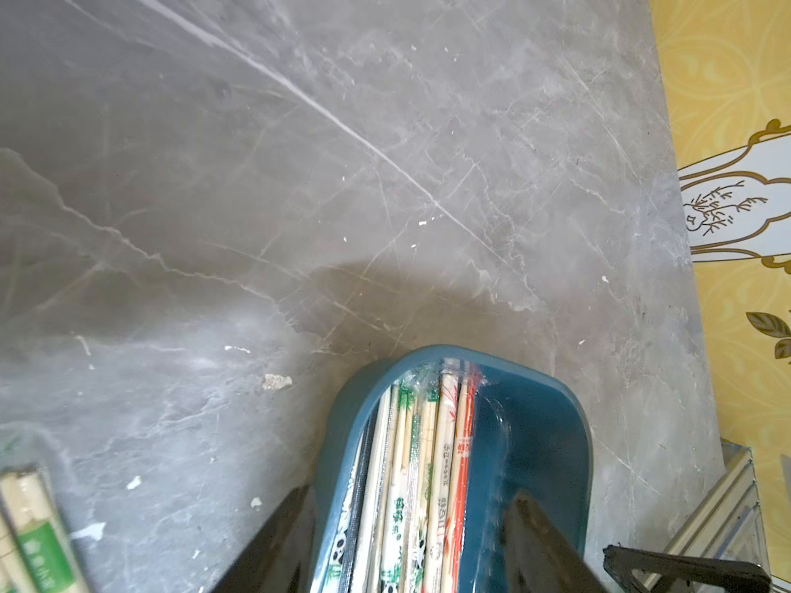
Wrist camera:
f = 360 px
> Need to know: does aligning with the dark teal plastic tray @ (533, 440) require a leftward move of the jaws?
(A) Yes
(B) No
B
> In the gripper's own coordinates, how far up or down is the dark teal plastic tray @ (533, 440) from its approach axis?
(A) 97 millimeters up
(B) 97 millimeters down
B
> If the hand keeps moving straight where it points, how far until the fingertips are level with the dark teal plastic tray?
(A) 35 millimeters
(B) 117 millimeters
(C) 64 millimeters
B
